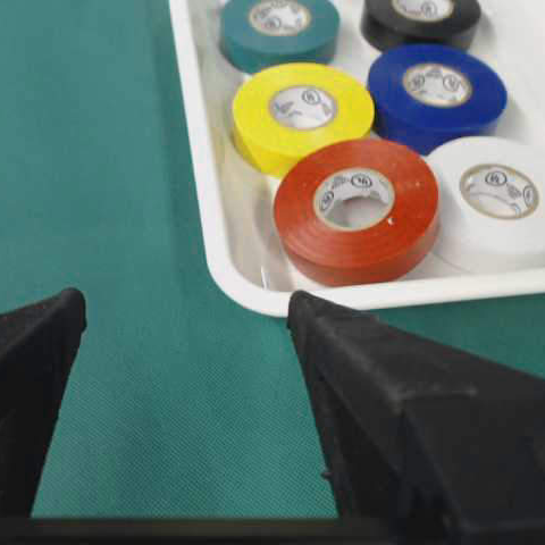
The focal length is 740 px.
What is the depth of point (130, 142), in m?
0.403
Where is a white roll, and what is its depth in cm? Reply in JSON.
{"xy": [505, 198], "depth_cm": 37.0}
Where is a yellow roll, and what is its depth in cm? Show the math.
Pixel: (299, 108)
Edges: (235, 142), (357, 81)
Apparent span = sqrt((357 - 235)^2 + (142 - 81)^2) = 136 px
Actual span ≈ 7.6 cm
Depth = focal length * actual span / apparent span = 740 * 7.6 / 136 = 41.4 cm
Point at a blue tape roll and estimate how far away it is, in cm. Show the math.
Pixel: (437, 95)
Edges: (376, 106), (503, 85)
Apparent span = sqrt((503 - 376)^2 + (106 - 85)^2) = 129 px
Actual span ≈ 7.2 cm
Depth = focal length * actual span / apparent span = 740 * 7.2 / 129 = 41.3 cm
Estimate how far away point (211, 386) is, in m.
0.310
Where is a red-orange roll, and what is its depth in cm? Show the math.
Pixel: (334, 254)
Edges: (274, 219), (437, 204)
Apparent span = sqrt((437 - 274)^2 + (219 - 204)^2) = 164 px
Actual span ≈ 7.2 cm
Depth = focal length * actual span / apparent span = 740 * 7.2 / 164 = 32.5 cm
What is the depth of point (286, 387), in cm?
30.9
